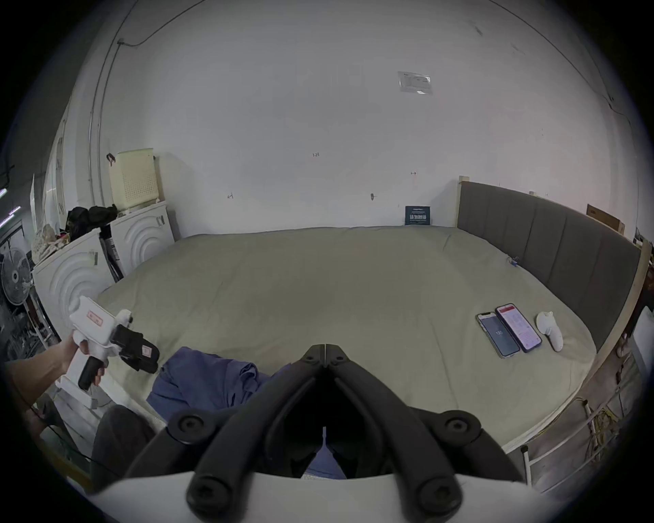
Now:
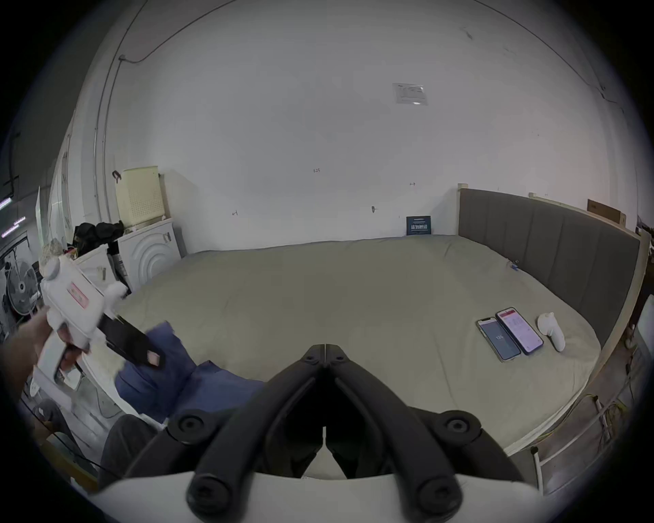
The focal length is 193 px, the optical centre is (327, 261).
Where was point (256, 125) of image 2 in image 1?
[255, 107]
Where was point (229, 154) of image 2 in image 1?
[226, 136]
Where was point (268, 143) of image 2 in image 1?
[267, 125]
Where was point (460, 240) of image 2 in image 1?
[459, 233]
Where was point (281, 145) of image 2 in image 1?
[281, 128]
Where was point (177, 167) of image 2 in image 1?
[172, 149]
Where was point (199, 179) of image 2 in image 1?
[194, 162]
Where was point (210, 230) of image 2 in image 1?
[204, 214]
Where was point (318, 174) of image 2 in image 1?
[317, 159]
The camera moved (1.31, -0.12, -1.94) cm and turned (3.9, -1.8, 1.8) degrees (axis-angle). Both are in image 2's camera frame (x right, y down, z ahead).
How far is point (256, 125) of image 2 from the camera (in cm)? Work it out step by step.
Match in image 1: (255, 107)
Lens distortion: too large to triangulate
Depth ≈ 103.6 cm
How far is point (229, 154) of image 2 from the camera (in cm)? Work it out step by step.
Match in image 1: (226, 136)
Lens distortion: too large to triangulate
Depth ≈ 112.5 cm
